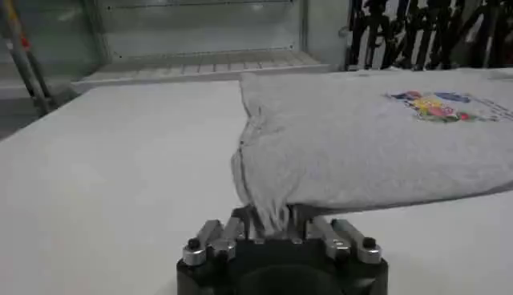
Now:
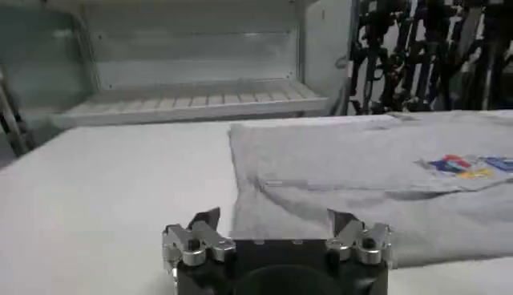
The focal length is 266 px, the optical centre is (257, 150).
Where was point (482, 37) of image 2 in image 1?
[485, 3]
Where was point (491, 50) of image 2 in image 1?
[494, 16]
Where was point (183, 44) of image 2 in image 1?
[189, 14]
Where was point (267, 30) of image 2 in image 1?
out of view
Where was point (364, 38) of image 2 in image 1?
[366, 6]
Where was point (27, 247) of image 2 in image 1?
[84, 161]
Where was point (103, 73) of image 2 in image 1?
[112, 44]
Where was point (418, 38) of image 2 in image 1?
[420, 5]
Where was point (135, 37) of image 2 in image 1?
[143, 7]
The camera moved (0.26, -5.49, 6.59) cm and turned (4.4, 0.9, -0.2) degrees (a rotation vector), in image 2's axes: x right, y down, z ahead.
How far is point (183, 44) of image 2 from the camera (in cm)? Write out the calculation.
In image 1: (189, 14)
Lens distortion: small
With the camera's turn undone = (189, 14) rotated by (-4.4, -0.9, 0.2) degrees = (187, 38)
Parallax in y = 38 − 44 = -6 px, too small to triangulate
Depth ≈ 114.4 cm
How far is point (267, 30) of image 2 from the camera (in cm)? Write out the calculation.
In image 1: out of view, so can't triangulate
Depth ≈ 117.2 cm
